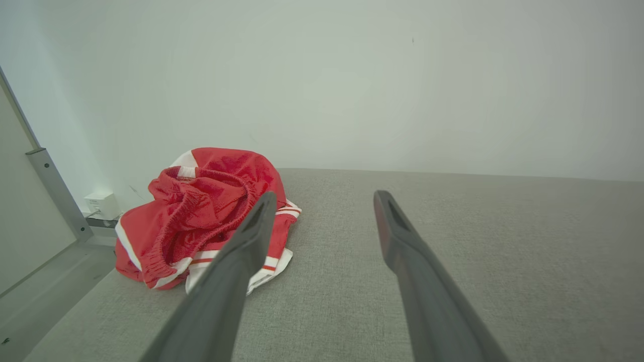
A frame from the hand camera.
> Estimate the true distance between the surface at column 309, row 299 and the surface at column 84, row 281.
approx. 0.901 m
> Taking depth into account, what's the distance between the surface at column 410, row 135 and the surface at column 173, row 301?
approx. 0.585 m
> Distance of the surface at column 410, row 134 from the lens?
approx. 0.611 m
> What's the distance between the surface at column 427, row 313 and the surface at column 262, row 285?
approx. 0.218 m
